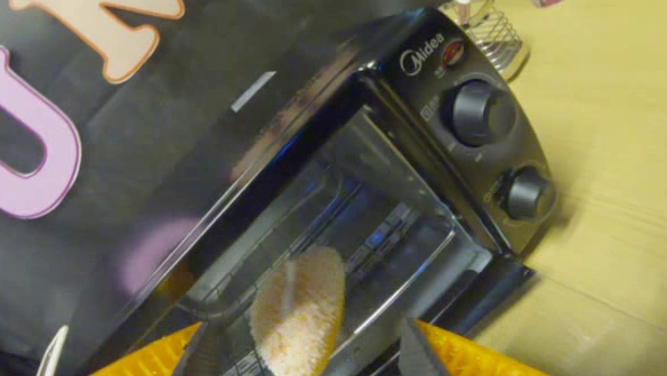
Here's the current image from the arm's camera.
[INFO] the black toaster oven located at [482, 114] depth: 15.8 cm
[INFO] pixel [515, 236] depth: 21.3 cm
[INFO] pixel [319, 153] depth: 15.3 cm
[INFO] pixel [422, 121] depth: 15.9 cm
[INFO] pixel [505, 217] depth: 20.2 cm
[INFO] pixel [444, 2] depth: 66.5 cm
